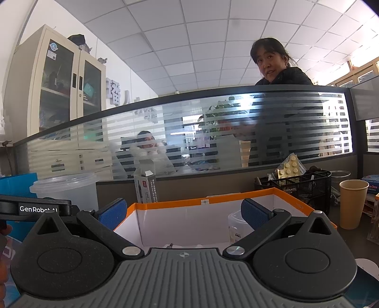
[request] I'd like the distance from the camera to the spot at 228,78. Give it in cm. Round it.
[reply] About 408 cm
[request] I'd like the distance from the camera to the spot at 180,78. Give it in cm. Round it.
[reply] About 384 cm
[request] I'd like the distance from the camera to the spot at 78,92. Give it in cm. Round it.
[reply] About 104 cm
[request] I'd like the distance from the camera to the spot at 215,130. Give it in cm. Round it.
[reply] About 45 cm
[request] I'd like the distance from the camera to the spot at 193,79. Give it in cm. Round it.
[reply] About 400 cm
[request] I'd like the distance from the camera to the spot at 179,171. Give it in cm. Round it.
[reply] About 48 cm
